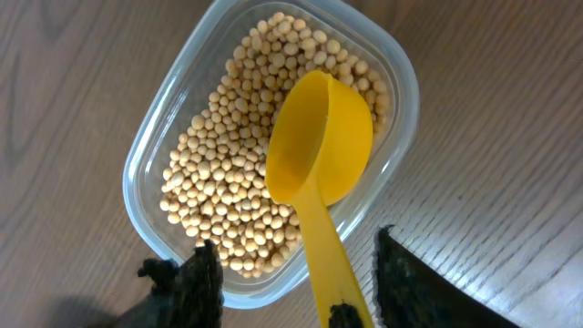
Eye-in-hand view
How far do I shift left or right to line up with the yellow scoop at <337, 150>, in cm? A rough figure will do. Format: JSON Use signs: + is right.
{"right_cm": 2}
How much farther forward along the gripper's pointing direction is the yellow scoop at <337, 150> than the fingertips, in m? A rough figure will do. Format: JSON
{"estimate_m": 0.04}
